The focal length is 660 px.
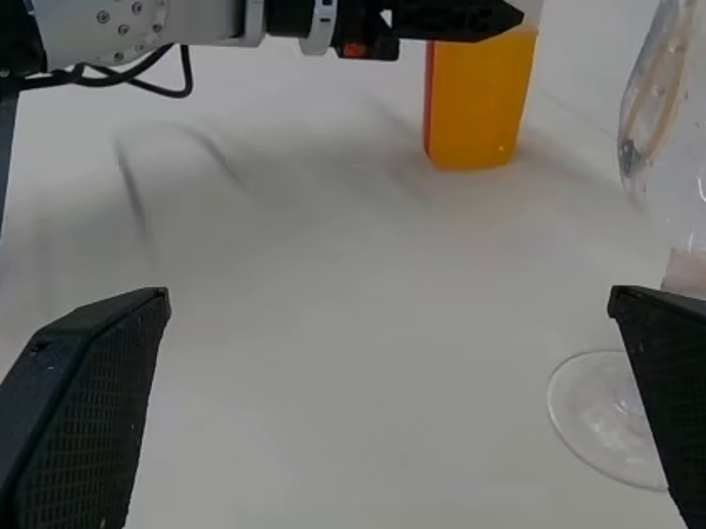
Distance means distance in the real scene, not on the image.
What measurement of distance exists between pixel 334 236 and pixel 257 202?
0.056m

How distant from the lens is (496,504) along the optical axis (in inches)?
8.96

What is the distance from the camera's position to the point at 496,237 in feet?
1.169

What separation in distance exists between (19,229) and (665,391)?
35.2 cm

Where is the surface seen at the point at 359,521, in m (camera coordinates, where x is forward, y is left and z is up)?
(0.221, -0.002, -0.085)

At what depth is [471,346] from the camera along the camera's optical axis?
0.290 meters

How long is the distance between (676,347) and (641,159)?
0.118 m

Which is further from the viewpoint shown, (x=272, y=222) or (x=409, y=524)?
(x=272, y=222)

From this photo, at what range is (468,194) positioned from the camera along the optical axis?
392mm

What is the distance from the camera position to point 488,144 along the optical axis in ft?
1.350

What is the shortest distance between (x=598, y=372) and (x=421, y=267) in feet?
0.320

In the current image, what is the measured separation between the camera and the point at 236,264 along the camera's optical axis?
334 millimetres

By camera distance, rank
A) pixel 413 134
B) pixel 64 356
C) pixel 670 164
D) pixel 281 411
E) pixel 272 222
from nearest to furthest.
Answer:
pixel 64 356
pixel 670 164
pixel 281 411
pixel 272 222
pixel 413 134

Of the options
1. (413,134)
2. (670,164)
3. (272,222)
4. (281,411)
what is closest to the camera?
(670,164)

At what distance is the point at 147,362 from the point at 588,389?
0.723 ft

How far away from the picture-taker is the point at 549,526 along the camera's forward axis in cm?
22.1

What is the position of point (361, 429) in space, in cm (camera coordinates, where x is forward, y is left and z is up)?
(25.2, -0.3, -6.3)

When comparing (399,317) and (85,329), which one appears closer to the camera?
(85,329)

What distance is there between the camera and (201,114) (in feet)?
1.563

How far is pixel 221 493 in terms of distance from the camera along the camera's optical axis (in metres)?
0.228

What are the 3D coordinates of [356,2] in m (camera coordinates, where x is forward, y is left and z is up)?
(0.350, -0.001, 0.140)

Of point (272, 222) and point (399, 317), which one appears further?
point (272, 222)

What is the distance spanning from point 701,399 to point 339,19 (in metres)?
0.313
